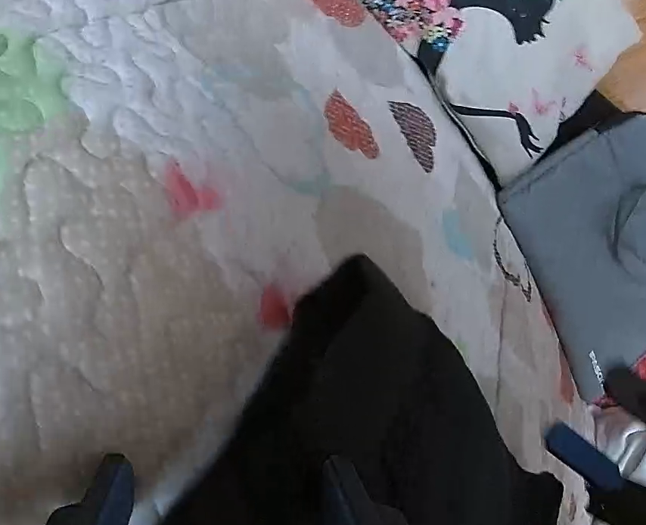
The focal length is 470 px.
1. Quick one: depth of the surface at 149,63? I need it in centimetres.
17.8 cm
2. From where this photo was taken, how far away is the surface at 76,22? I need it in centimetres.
15.2 cm
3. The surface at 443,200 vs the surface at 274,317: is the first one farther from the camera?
Yes
